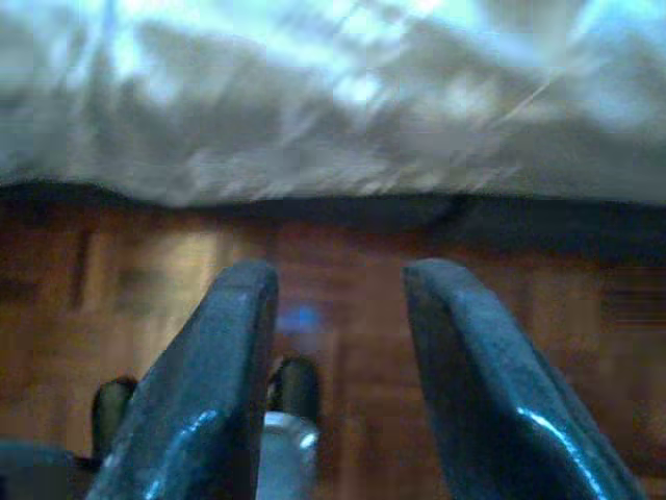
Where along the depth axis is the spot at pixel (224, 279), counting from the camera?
8.0 centimetres
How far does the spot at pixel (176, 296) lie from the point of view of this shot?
67.2 centimetres
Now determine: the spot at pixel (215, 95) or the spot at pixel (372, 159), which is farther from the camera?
the spot at pixel (372, 159)
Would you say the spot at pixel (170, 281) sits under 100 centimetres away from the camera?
yes
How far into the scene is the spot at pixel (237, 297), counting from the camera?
7.3 centimetres
